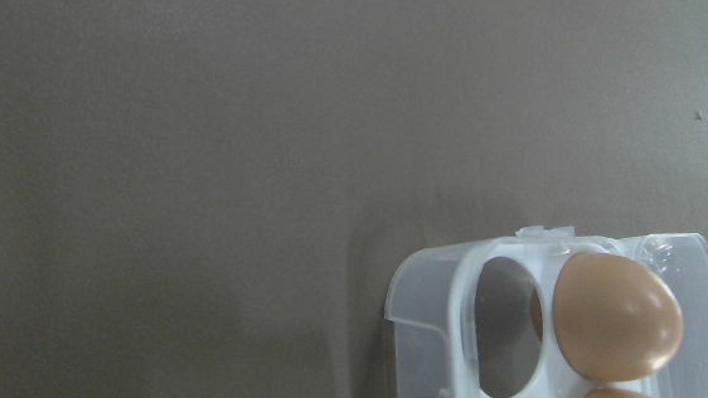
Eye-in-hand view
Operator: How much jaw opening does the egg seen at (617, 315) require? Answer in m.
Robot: Around 0.040 meters, I'd say.
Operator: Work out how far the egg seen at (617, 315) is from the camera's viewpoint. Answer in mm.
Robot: 185 millimeters or so.
